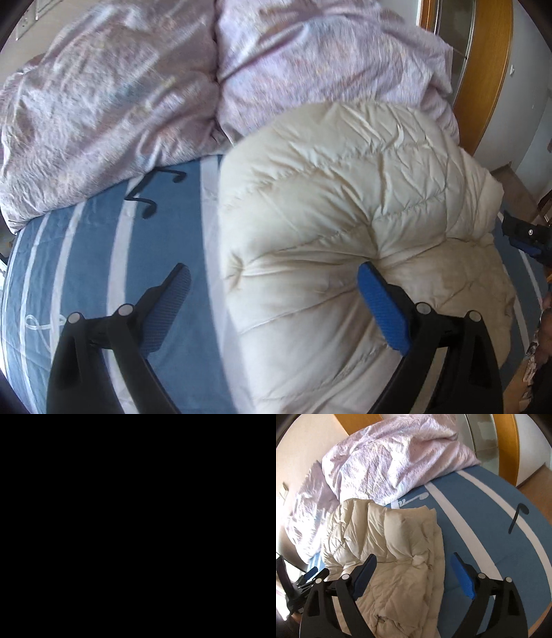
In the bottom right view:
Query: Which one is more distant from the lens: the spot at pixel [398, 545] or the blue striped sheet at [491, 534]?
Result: blue striped sheet at [491, 534]
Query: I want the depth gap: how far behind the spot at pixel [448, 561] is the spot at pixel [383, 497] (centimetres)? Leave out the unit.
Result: 16.3
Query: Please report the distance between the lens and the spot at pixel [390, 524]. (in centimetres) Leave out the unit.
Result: 14.7
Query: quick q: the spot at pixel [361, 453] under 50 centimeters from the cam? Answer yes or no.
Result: Yes.
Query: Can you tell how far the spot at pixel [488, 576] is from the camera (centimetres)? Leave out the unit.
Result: 13.8
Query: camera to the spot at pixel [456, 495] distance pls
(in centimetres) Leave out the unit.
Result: 26.8
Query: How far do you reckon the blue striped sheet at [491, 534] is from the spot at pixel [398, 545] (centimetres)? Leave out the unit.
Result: 18.5
